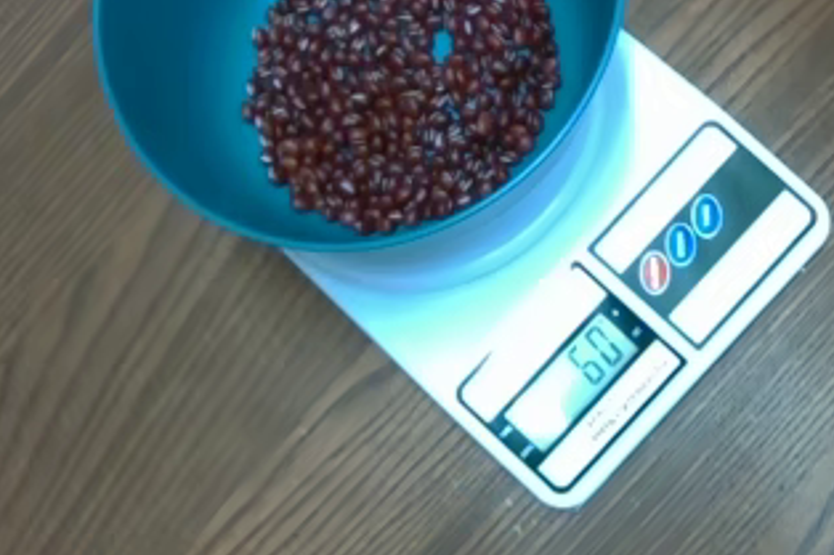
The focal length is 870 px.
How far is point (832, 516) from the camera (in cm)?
31.8
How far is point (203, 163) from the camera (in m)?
0.291
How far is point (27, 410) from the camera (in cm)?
36.4
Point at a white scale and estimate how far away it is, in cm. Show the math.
Location: (559, 309)
Endpoints: (427, 388), (708, 98)
Apparent size = sqrt((708 - 427)^2 + (388 - 98)^2) = 404 px
Real size ≈ 15.2 cm
Depth = focal length * real size / apparent size = 870 * 15.2 / 404 = 32.7 cm
